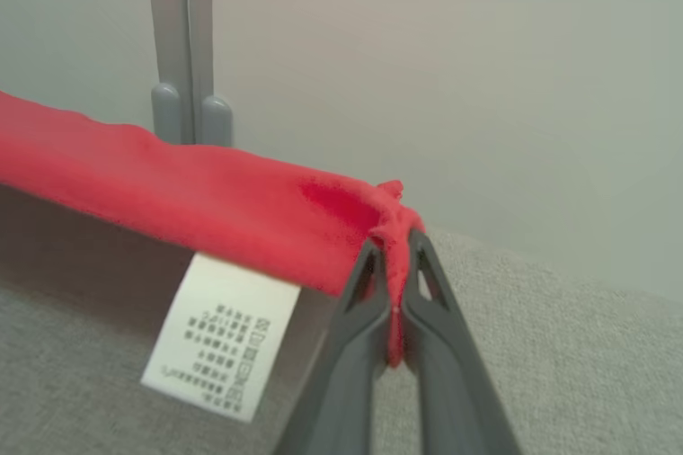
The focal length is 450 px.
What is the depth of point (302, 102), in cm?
54.9
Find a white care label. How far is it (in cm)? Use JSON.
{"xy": [226, 320], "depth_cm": 10.8}
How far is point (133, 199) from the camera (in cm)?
12.3
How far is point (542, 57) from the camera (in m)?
0.471
